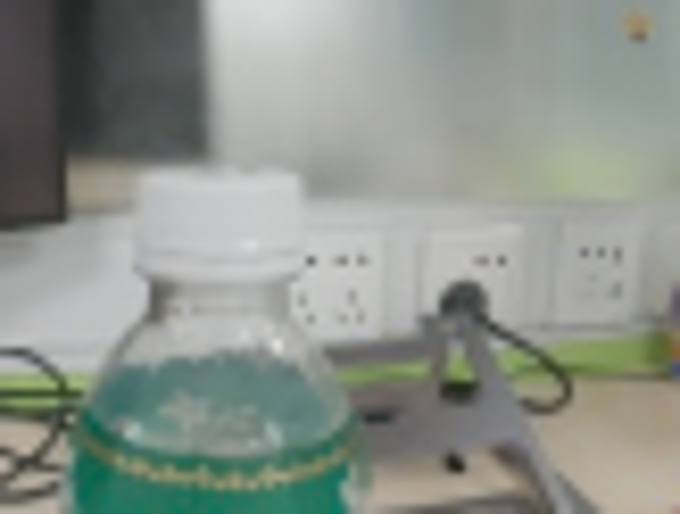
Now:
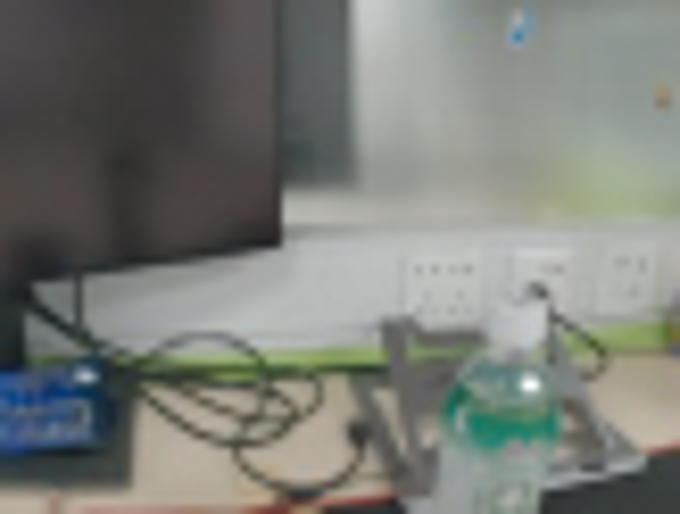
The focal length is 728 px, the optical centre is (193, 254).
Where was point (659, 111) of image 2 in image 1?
[633, 47]
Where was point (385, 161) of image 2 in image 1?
[253, 119]
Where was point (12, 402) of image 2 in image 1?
out of view
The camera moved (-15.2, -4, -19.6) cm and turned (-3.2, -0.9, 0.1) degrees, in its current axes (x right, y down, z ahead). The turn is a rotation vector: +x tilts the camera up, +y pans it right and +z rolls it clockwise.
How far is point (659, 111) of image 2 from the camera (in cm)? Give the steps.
Match in image 1: (633, 47)
Lens distortion: too large to triangulate
Depth by eye: about 69.1 cm
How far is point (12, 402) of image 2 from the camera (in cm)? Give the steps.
Match in image 1: out of view, so can't triangulate
Depth by eye: about 62.2 cm
